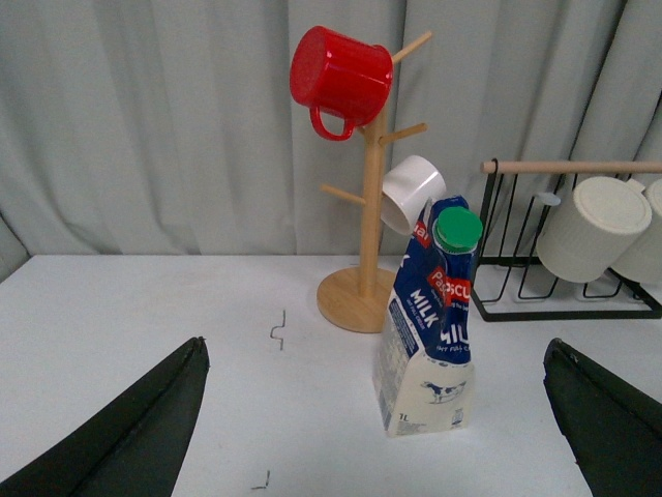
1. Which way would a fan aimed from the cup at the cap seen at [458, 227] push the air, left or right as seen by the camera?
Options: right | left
right
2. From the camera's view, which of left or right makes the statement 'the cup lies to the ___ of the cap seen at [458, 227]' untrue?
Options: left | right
right
